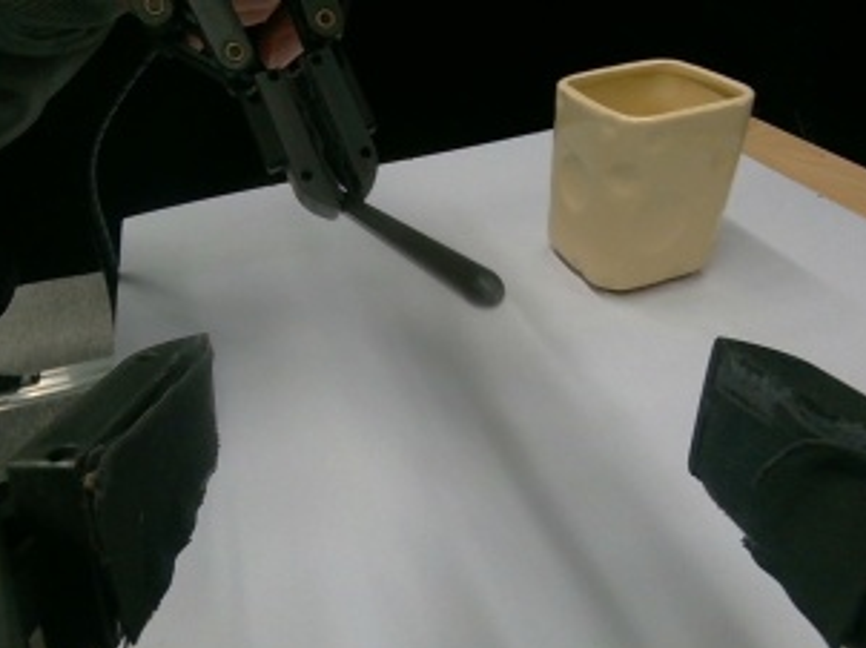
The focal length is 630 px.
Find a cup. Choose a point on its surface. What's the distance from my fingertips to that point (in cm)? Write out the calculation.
Where the fingertips would meet: at (441, 379), depth ≈ 11.2 cm
Cup: at (652, 147), depth ≈ 31.1 cm
Ahead = object depth − fingertip depth = 31.1 − 11.2 = 19.9 cm
Right of the fingertips ≈ 12.1 cm
Down from the fingertips ≈ -10.4 cm
Distance = √(ahead² + right² + down²) = √(19.9² + 12.1² + (-10.4)²) = 25.5 cm
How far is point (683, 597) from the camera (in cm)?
23.4
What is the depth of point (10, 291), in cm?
42.5
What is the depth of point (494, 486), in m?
0.281
